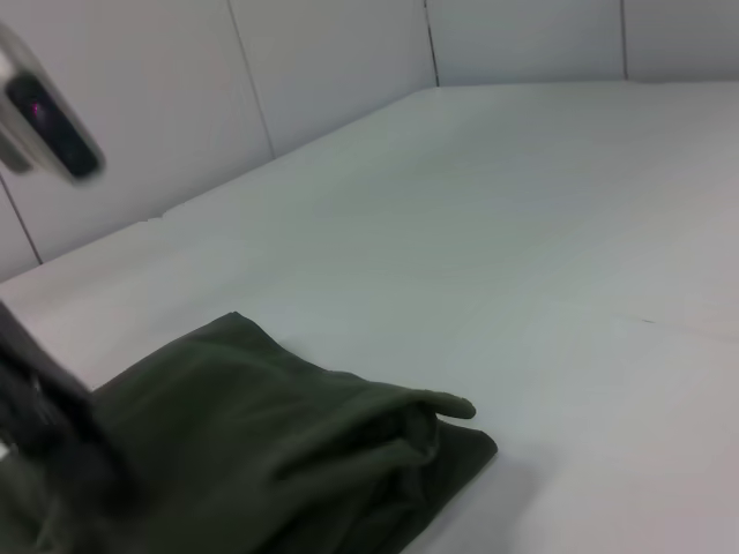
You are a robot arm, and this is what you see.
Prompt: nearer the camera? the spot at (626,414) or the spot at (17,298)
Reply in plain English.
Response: Pretty sure it's the spot at (626,414).

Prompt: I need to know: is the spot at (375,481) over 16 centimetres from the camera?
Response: Yes

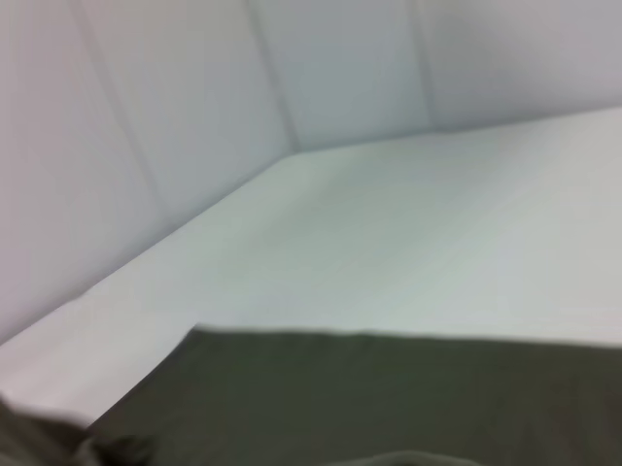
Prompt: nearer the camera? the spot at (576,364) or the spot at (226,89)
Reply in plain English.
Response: Pretty sure it's the spot at (576,364).

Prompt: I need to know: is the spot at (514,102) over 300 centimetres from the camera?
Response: No

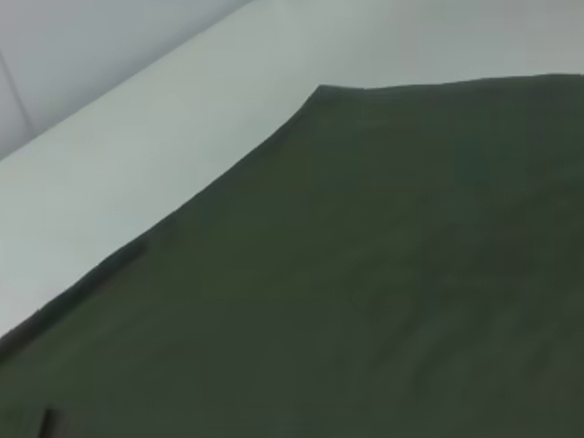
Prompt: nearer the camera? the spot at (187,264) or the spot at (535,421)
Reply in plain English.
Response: Pretty sure it's the spot at (535,421).

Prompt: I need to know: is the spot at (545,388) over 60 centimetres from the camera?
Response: No

